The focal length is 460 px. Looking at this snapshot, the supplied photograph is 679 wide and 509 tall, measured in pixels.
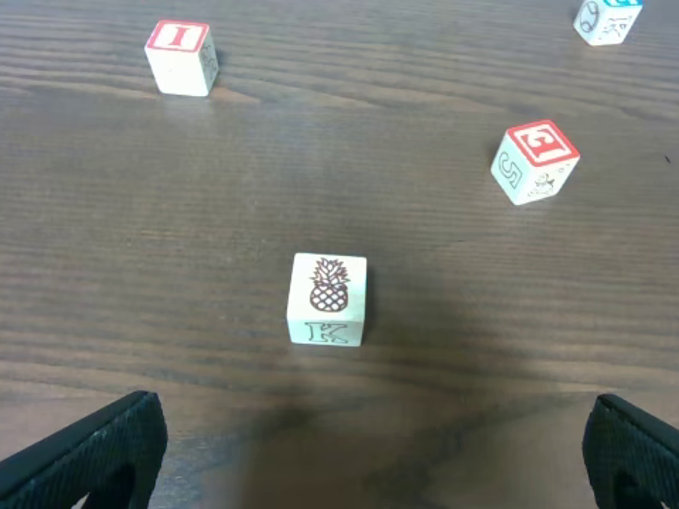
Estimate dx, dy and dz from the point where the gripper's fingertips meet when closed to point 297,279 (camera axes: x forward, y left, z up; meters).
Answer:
(0.092, 0.022, 0.024)

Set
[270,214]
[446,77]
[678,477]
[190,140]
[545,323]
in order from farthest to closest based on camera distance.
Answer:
1. [446,77]
2. [190,140]
3. [270,214]
4. [545,323]
5. [678,477]

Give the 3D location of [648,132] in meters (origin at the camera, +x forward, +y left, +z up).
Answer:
(0.285, -0.202, 0.080)

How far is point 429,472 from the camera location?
177 mm

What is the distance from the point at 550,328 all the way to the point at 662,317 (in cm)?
5.9

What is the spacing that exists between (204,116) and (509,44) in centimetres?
22.6

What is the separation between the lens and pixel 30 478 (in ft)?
0.210

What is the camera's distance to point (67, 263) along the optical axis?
225 mm

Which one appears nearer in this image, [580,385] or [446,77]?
[580,385]

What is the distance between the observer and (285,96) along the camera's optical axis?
0.961 ft

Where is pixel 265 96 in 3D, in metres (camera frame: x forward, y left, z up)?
(0.292, 0.046, 0.099)

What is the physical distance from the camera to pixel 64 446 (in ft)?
0.236

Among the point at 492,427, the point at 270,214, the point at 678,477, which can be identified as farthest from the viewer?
the point at 270,214

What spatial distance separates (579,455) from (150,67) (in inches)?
12.80

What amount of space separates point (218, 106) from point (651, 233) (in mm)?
262

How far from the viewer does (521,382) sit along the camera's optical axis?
0.197 meters

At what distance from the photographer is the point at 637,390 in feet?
0.638

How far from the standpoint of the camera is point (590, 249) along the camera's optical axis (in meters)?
0.235

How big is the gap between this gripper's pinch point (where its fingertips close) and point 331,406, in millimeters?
100

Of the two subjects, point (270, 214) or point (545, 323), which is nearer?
point (545, 323)

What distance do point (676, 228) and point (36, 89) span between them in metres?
0.386

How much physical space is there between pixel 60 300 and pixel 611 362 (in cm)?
25.3

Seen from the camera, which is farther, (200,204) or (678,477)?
(200,204)

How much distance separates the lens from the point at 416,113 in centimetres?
28.8

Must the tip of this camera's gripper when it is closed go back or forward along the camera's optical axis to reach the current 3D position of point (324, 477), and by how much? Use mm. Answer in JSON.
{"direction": "forward", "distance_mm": 81}

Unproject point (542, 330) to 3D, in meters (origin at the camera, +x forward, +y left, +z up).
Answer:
(0.210, -0.096, -0.036)

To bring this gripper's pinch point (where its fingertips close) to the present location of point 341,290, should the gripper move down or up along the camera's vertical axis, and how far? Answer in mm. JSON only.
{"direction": "up", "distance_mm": 19}
